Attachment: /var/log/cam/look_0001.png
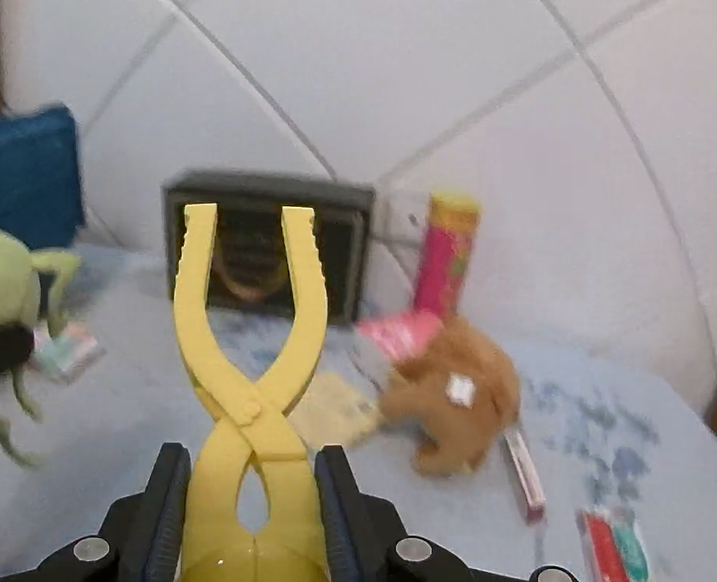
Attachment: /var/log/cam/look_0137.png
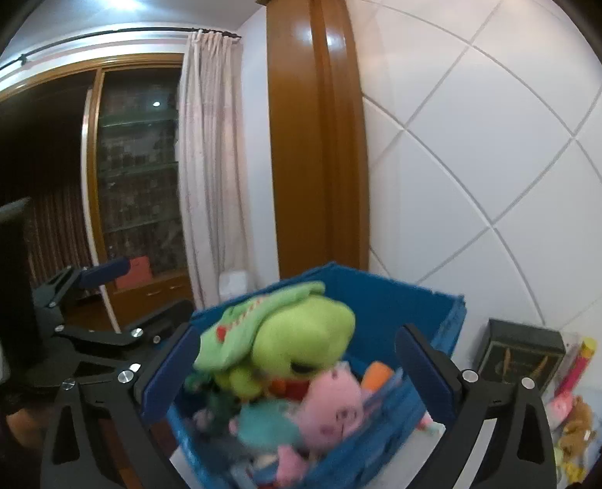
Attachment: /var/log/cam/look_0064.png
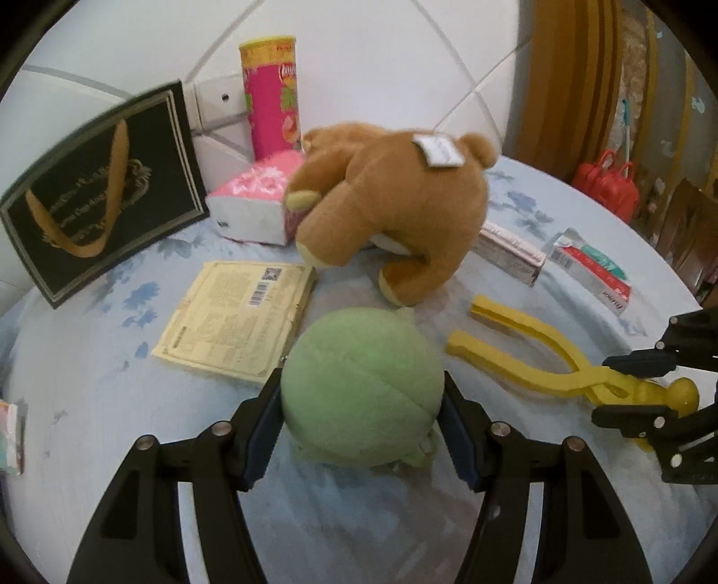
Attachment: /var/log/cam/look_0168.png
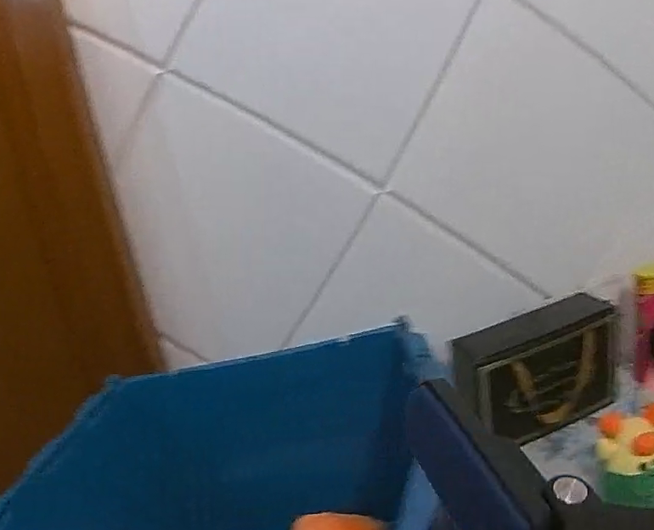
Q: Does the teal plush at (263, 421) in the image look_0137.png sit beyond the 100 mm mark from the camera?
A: yes
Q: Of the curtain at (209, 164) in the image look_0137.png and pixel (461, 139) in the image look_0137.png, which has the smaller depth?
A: pixel (461, 139) in the image look_0137.png
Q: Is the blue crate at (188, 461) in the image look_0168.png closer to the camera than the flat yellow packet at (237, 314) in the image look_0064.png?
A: no
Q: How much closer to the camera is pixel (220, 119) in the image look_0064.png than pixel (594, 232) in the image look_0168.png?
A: 583 mm
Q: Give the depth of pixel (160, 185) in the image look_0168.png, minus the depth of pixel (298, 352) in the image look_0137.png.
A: 641 mm
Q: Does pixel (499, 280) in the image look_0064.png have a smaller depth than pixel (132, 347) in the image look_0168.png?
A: yes
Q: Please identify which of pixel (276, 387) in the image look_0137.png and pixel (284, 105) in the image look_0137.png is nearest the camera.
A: pixel (276, 387) in the image look_0137.png
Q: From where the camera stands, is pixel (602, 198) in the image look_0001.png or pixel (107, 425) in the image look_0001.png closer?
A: pixel (107, 425) in the image look_0001.png
